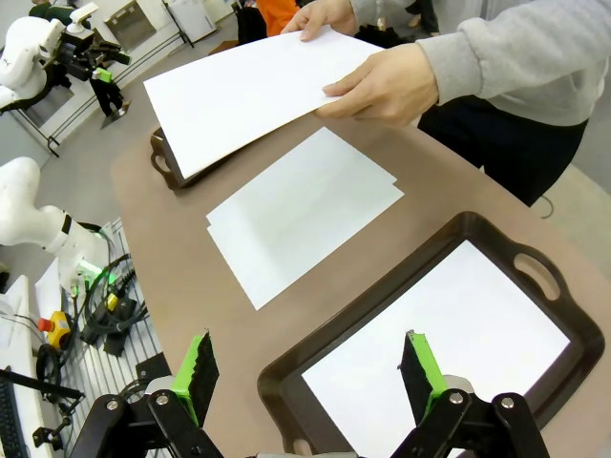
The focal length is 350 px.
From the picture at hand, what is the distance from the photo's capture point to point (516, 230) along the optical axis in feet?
1.46

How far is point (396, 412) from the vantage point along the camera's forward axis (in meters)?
0.38

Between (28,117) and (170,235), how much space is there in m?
4.30

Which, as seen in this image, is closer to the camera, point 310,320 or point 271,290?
point 310,320

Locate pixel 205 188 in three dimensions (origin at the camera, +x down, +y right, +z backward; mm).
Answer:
(-105, -210, -693)

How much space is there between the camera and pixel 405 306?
1.454 feet

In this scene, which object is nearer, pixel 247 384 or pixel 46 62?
pixel 247 384

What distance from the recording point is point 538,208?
1308mm

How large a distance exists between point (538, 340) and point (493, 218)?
0.635 ft

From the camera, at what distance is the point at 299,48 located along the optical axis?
0.42 meters

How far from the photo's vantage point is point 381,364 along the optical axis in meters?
0.41

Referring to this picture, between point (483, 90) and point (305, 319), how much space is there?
38.1cm

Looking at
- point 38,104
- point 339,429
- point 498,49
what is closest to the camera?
point 498,49

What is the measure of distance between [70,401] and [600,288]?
43.74 inches

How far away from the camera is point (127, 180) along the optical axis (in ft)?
2.69

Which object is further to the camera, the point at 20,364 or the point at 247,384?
the point at 20,364

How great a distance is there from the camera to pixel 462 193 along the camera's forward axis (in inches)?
19.87

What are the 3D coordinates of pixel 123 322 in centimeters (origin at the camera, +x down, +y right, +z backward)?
(19.7, -43.4, -72.3)

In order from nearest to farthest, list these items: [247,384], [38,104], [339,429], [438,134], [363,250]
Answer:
[339,429] < [247,384] < [363,250] < [438,134] < [38,104]

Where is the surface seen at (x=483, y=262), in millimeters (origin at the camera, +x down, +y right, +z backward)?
(33, 246, -437)

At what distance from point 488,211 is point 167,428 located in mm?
515

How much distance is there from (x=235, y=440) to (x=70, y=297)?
0.75 m

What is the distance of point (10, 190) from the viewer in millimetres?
568
